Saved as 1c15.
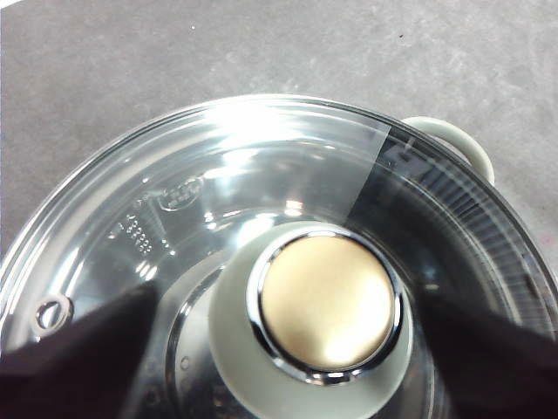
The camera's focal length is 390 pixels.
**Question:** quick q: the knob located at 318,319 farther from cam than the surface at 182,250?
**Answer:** nope

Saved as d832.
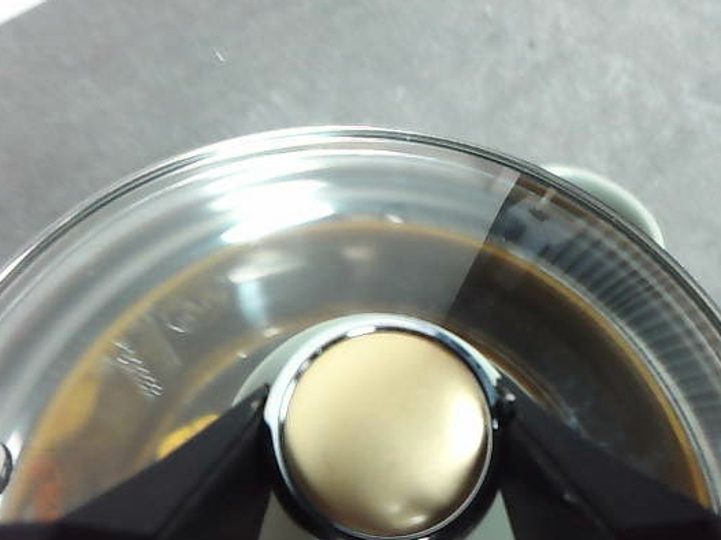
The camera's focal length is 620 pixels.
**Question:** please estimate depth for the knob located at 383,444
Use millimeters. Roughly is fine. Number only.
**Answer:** 109

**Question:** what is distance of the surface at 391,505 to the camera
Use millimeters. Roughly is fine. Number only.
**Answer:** 104

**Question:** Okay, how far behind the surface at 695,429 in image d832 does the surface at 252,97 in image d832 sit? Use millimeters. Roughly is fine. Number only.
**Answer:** 265

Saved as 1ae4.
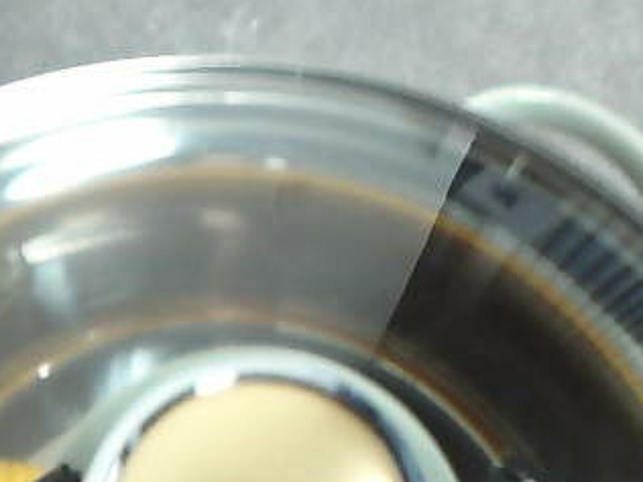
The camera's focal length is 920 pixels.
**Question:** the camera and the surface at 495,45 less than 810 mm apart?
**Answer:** yep

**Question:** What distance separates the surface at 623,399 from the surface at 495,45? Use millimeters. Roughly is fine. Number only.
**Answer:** 238

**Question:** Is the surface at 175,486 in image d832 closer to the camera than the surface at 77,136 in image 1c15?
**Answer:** yep

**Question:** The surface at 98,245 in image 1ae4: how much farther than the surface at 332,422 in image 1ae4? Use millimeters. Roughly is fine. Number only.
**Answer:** 100

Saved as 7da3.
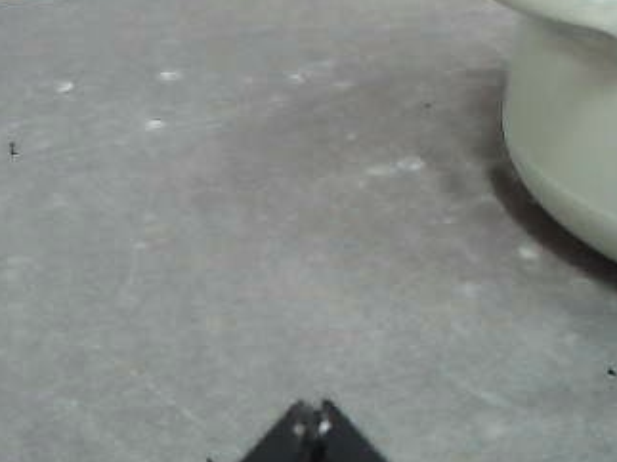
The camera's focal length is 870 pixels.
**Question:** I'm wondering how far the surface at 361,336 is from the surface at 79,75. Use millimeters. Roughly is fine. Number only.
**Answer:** 311

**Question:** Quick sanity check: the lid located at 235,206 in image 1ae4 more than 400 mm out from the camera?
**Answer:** nope

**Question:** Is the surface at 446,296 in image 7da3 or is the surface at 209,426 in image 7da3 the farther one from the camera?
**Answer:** surface at 446,296 in image 7da3

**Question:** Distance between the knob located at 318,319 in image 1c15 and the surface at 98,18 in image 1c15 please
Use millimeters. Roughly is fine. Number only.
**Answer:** 436

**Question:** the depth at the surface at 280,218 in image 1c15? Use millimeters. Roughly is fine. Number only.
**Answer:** 235

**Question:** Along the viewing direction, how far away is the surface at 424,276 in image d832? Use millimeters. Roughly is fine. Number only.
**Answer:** 202

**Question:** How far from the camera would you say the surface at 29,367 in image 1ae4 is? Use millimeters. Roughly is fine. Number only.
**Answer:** 231

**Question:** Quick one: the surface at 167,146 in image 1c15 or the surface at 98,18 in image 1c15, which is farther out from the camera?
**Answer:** surface at 98,18 in image 1c15

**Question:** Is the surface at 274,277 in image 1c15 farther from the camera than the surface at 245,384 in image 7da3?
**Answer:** nope

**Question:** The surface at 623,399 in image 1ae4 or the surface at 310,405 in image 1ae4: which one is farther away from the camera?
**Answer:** surface at 623,399 in image 1ae4

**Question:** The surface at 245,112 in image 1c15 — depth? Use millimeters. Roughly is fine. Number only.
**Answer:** 209

